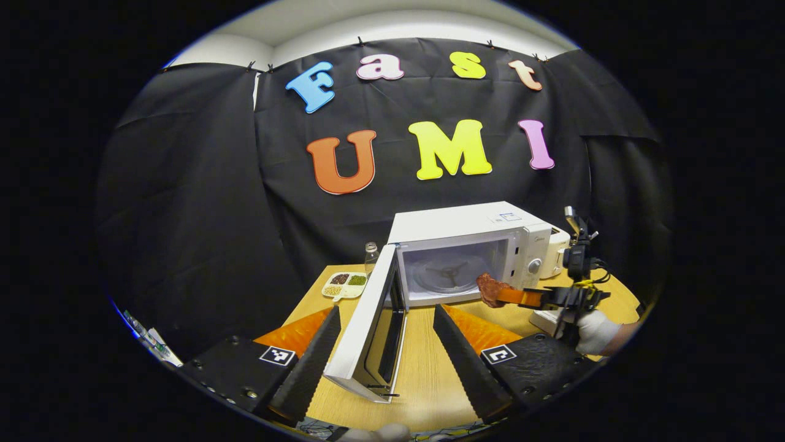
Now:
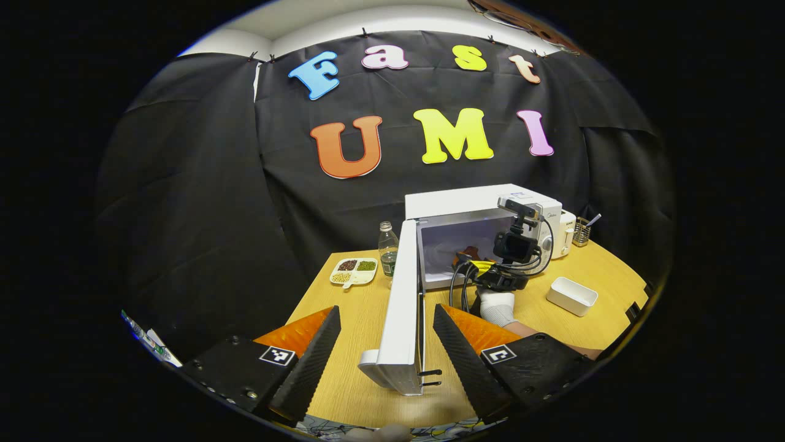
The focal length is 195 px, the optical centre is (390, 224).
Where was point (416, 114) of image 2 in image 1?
[411, 127]
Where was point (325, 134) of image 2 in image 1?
[321, 149]
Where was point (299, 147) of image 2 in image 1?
[296, 162]
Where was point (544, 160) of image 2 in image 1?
[544, 173]
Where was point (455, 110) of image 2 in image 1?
[452, 122]
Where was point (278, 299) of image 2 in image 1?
[275, 307]
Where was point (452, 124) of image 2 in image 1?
[449, 137]
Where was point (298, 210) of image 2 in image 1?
[296, 223]
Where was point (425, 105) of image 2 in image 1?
[421, 117]
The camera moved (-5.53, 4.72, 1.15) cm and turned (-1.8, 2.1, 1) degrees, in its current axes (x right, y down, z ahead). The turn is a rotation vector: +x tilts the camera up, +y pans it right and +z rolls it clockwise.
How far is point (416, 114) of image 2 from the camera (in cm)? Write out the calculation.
In image 1: (411, 127)
Lens distortion: too large to triangulate
Depth ≈ 72.6 cm
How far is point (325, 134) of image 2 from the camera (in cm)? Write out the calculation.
In image 1: (321, 149)
Lens distortion: too large to triangulate
Depth ≈ 71.7 cm
